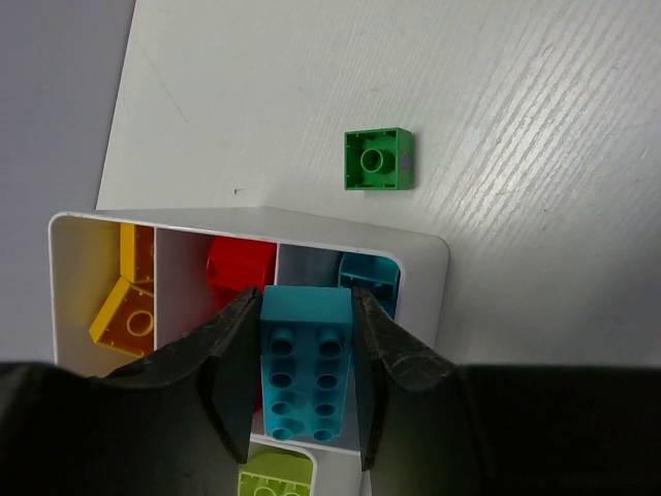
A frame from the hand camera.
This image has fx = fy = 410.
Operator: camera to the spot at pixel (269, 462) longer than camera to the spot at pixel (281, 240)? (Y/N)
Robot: Y
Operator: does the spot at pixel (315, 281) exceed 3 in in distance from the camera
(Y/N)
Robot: Y
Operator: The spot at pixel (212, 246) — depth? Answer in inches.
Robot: I'd estimate 7.2 in.
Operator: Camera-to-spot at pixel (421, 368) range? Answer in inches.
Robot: It's roughly 3.0 in from the lens.
